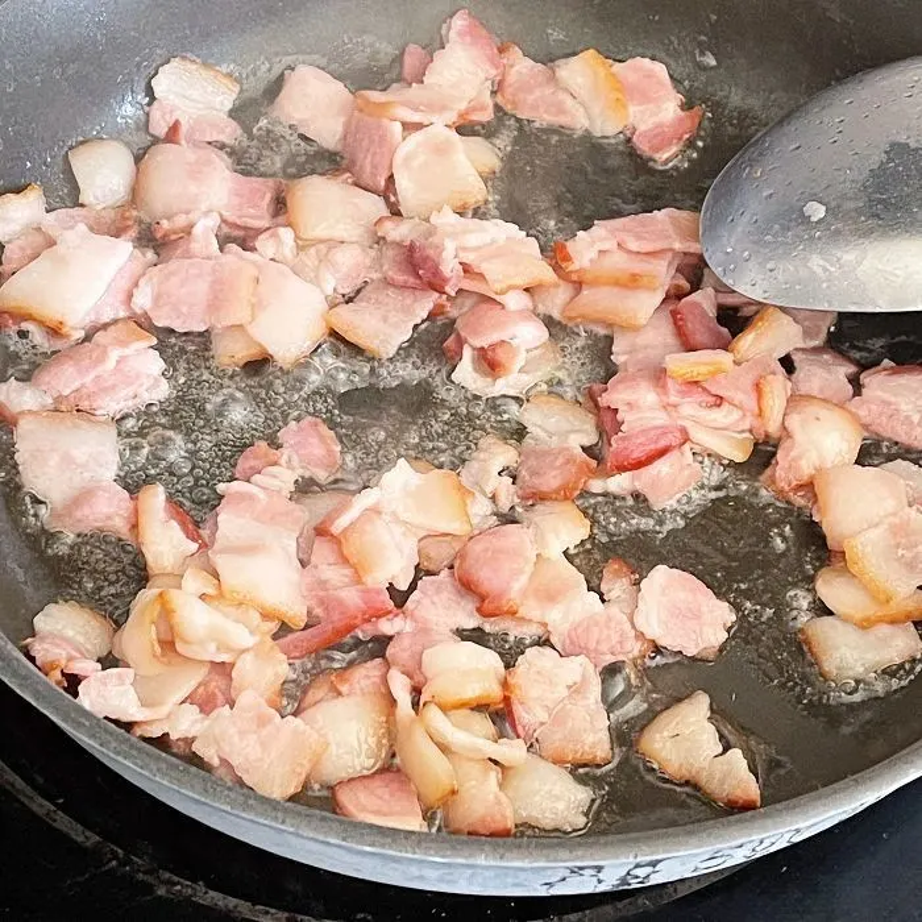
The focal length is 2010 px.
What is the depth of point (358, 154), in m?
0.55
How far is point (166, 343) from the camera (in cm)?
52.1
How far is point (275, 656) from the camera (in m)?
0.46
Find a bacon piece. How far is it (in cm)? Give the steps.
Pixel: (200, 189)
Edges: (137, 175), (275, 204)
Size in pixels = √((275 − 137)² + (204 − 175)²) = 141 px
Actual size ≈ 3.8 cm
Depth = focal length × actual size ÷ size in pixels = 2010 × 3.8 ÷ 141 = 54.2 cm
